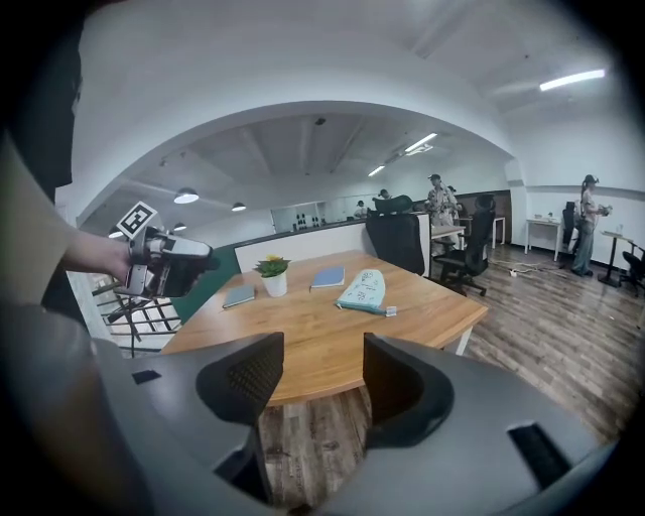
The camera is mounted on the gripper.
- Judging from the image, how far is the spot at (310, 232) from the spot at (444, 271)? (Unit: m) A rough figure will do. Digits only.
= 1.11
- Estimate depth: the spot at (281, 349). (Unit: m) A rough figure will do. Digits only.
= 0.09
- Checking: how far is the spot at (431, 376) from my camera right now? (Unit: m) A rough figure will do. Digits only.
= 0.04
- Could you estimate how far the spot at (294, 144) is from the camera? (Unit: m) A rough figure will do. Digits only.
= 3.52
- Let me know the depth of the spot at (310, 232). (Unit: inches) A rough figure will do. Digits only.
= 45
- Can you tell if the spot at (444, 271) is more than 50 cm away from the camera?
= Yes.
